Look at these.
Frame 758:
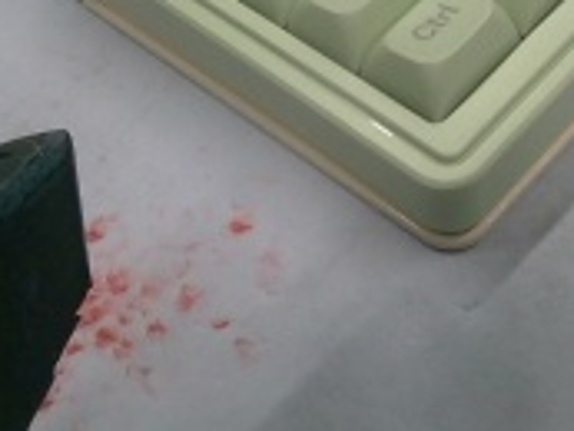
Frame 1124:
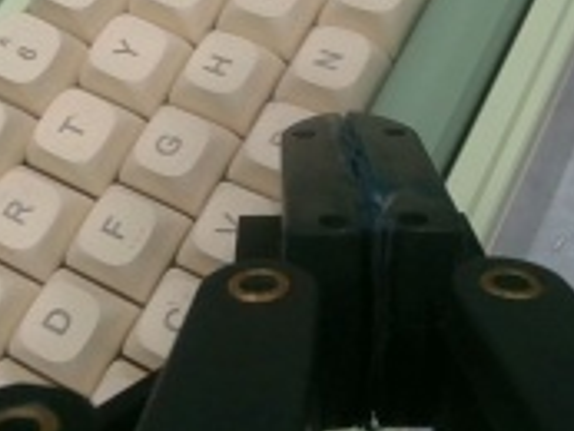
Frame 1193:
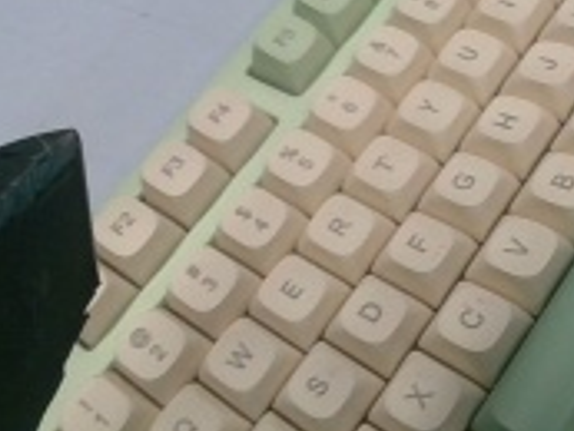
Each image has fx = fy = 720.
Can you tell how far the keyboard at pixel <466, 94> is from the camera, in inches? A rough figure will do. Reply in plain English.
Roughly 7 inches from the viewpoint.
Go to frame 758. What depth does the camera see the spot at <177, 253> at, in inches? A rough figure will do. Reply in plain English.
About 6 inches.
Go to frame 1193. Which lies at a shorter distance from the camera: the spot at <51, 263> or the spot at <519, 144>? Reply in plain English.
That would be the spot at <51, 263>.
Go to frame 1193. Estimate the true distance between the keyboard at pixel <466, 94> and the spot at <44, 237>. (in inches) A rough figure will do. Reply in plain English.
Roughly 5 inches in a straight line.
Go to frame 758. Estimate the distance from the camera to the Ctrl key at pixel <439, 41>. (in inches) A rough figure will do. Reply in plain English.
The depth is 5 inches.
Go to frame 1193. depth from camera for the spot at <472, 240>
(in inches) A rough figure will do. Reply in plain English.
I'd estimate 6 inches.
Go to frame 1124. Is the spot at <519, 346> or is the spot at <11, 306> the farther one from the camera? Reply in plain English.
That's the spot at <11, 306>.
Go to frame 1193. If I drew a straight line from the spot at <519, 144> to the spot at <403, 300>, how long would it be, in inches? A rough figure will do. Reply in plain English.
Looks like 2 inches.
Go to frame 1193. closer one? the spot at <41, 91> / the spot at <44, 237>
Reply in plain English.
It looks like the spot at <44, 237> is nearer.
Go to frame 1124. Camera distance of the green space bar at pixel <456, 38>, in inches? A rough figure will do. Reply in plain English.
The camera is 5 inches from the green space bar at pixel <456, 38>.
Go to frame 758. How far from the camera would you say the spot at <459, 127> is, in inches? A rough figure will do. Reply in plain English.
Its depth is about 5 inches.
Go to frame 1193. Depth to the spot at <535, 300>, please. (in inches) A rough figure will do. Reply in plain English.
Approximately 6 inches.
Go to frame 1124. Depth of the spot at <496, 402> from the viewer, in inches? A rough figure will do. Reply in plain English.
The camera is 3 inches from the spot at <496, 402>.
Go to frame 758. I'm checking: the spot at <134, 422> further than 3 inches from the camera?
yes
